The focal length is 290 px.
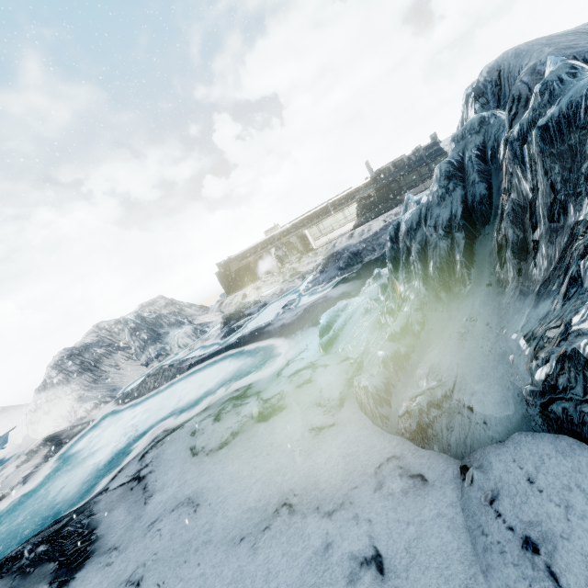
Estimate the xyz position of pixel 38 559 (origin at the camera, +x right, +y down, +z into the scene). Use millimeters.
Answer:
(-5854, 6085, 6727)

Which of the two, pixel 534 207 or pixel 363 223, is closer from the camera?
pixel 534 207

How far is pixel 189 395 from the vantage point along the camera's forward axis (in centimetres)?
1480

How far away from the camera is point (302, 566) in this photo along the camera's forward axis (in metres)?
4.02

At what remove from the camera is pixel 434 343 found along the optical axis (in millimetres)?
5215

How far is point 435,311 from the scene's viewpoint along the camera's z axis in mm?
5426

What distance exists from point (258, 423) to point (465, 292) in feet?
19.6

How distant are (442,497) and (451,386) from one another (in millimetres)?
1481

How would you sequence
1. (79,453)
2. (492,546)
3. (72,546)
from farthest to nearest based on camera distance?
1. (79,453)
2. (72,546)
3. (492,546)

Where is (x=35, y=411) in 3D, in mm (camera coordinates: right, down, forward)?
(-19807, 8971, 22516)

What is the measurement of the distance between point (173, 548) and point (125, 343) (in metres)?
29.6

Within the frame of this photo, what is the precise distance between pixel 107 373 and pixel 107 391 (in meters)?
3.46

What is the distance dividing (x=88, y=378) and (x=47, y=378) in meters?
2.73

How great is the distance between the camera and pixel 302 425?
6.93 meters

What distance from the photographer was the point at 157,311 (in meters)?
35.7

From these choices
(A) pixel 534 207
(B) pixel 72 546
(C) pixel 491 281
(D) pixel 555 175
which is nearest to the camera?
(D) pixel 555 175

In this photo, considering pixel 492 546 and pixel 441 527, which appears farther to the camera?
pixel 441 527

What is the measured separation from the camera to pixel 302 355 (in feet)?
36.1

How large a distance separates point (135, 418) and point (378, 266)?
1521 centimetres

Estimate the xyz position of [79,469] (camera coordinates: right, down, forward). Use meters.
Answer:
(-9.59, 7.86, 13.14)

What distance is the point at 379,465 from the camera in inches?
195

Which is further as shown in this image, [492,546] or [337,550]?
[337,550]

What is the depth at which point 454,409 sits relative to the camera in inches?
173
